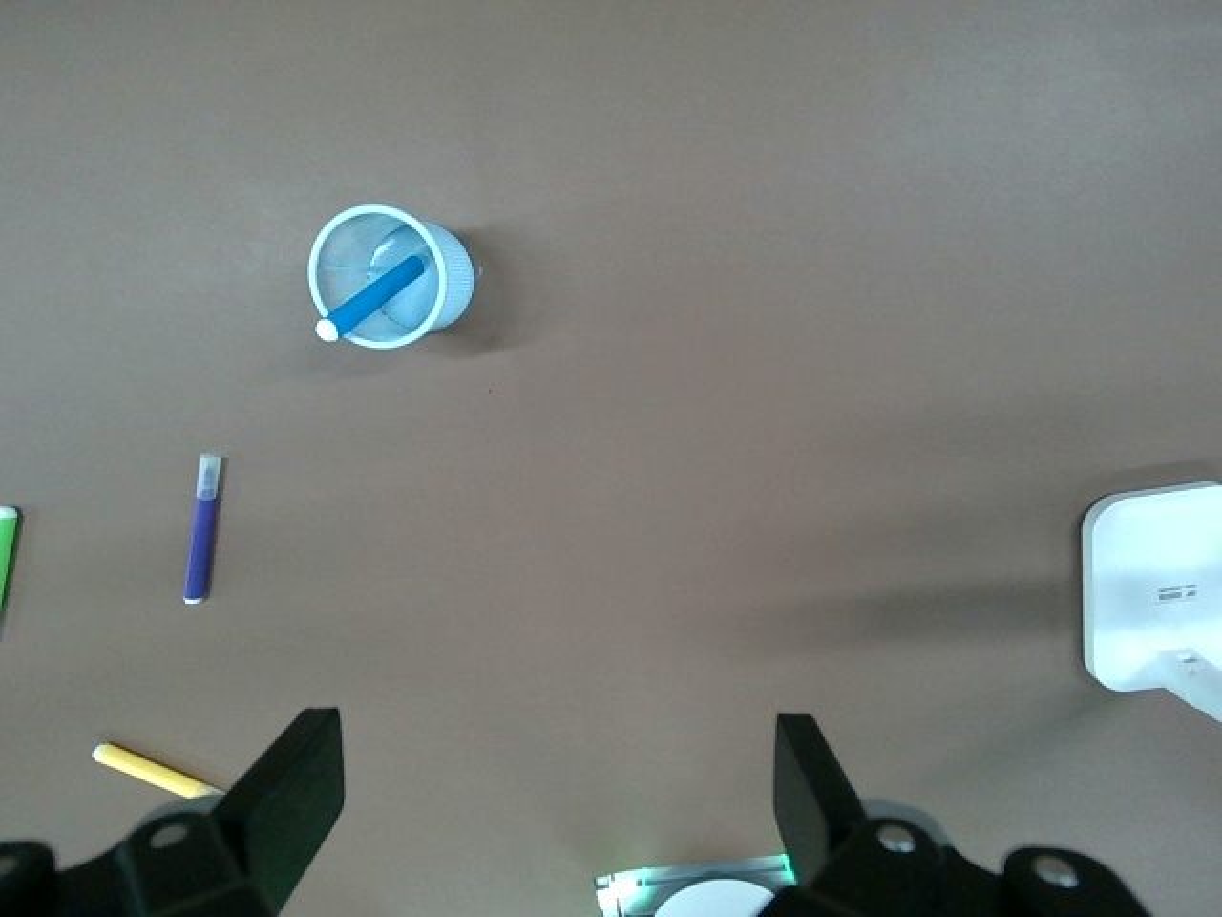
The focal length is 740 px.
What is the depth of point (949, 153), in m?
0.530
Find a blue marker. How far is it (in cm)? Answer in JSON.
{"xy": [197, 583], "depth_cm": 62.4}
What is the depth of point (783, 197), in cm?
54.1
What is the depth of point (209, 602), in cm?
63.6
